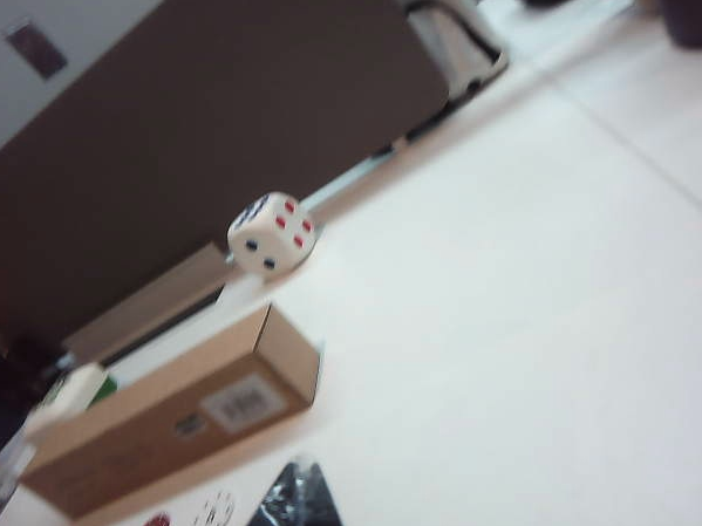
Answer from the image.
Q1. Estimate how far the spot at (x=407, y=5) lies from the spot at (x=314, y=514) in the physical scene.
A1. about 29.0 in

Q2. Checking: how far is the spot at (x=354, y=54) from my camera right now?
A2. about 27.0 in

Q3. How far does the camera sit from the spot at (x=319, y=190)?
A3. about 31.2 in

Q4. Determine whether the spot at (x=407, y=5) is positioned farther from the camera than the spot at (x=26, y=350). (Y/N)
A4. N

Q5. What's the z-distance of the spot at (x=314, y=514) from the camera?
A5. about 3.2 in

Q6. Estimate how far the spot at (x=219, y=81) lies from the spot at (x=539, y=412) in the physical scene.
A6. about 23.9 in

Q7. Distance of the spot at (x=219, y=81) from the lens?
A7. about 28.0 in

